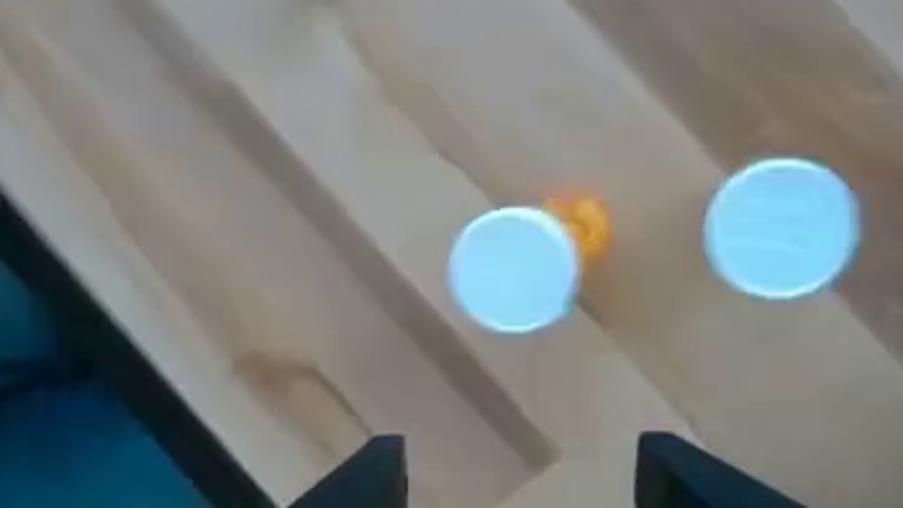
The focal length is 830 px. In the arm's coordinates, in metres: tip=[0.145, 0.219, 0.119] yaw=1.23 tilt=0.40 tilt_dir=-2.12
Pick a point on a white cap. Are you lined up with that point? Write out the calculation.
White cap: pixel (516, 257)
Where the gripper would land: (678, 270)
Error right in the picture ≈ -0.025 m
Error up in the picture ≈ 0.013 m
Picture right, in the arm's axes = (cos(yaw), sin(yaw)) = (cos(1.23), sin(1.23)) = (0.334, 0.942)
Picture up, in the arm's axes = (-sin(yaw), cos(yaw)) = (-0.942, 0.334)
Move = error right × picture right + error up × picture up = -0.025 × (0.334, 0.942) + 0.013 × (-0.942, 0.334) = (-0.021, -0.019) m
New position = tip + move = (0.145, 0.219) + (-0.021, -0.019) = (0.124, 0.200) m
Length of the move = √((-0.021)² + (-0.019)²) = 0.028 m
Lined up (within 0.02 m)? 0.028 ≥ 0.02, so no
